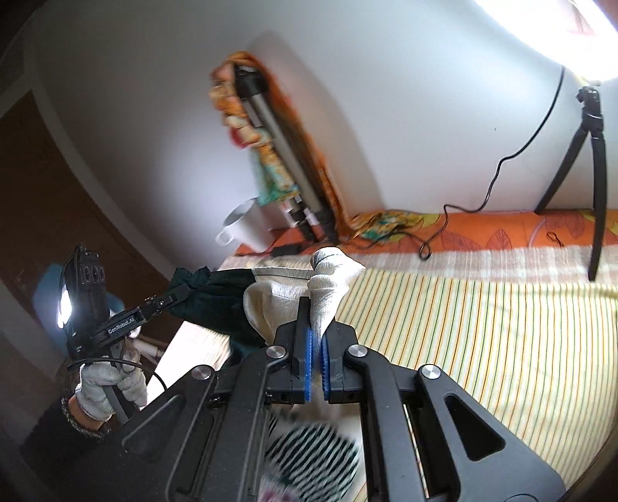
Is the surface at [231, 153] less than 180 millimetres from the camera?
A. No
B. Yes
A
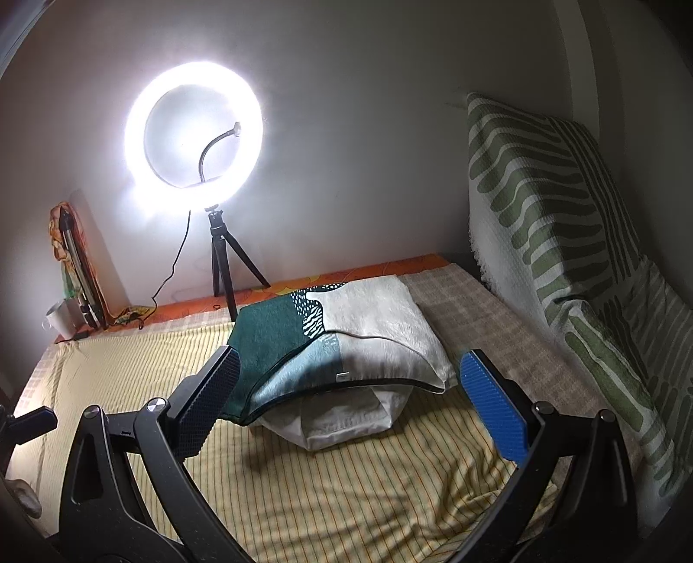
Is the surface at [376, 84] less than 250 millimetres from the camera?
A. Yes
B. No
B
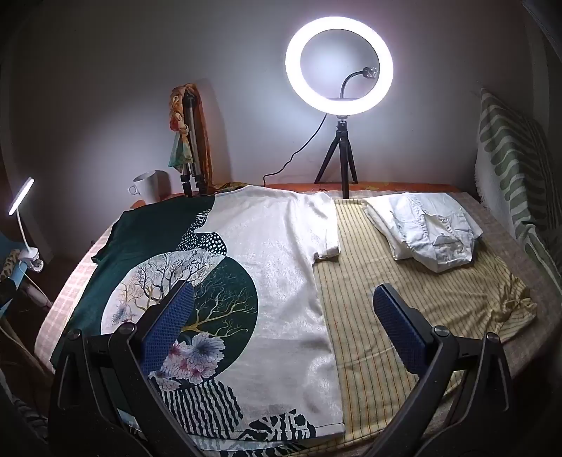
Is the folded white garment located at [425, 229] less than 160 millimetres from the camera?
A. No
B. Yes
A
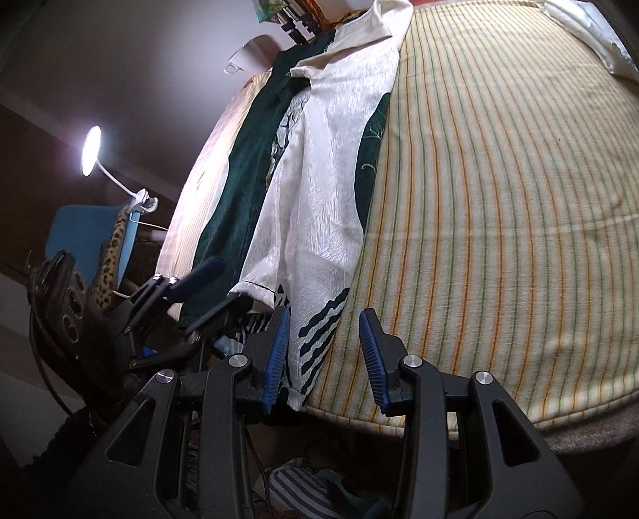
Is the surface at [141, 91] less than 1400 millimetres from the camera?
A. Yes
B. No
A
